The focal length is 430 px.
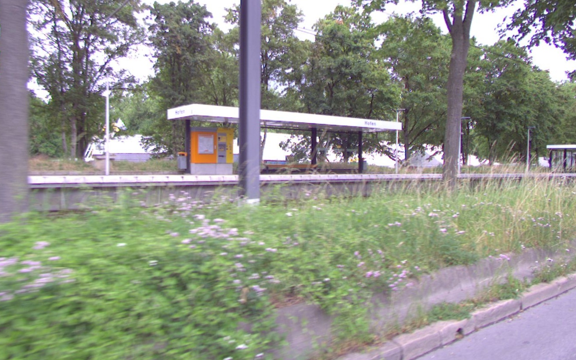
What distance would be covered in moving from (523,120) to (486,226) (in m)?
44.0

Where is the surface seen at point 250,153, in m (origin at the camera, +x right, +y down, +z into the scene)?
(-0.61, -0.40, 6.80)

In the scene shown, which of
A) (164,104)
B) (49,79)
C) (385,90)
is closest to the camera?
(49,79)

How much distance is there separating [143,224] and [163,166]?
1557cm

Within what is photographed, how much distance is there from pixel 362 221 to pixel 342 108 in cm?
2822

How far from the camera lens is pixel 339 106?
1073 inches

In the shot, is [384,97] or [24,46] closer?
[24,46]

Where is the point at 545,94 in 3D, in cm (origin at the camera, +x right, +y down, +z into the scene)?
(2536, -815, 4468)

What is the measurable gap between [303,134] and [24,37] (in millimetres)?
27541

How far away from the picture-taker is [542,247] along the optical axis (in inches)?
257

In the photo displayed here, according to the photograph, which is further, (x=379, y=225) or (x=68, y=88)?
(x=68, y=88)

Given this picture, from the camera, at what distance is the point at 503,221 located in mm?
6286

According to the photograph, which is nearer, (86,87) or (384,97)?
(86,87)

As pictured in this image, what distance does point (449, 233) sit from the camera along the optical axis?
5.65m

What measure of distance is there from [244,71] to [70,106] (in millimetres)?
15389

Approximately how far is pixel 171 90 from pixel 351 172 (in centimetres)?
1021

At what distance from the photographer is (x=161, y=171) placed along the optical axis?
18.5 metres

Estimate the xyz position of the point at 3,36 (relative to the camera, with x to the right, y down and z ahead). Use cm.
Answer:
(-260, -126, 371)

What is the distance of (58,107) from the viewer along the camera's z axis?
1888cm

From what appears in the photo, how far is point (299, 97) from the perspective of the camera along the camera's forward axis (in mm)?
27947

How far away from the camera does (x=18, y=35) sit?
3753mm

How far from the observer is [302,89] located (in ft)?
91.3

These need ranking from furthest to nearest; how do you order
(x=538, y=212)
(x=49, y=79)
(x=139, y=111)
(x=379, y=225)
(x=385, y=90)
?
(x=139, y=111), (x=385, y=90), (x=49, y=79), (x=538, y=212), (x=379, y=225)
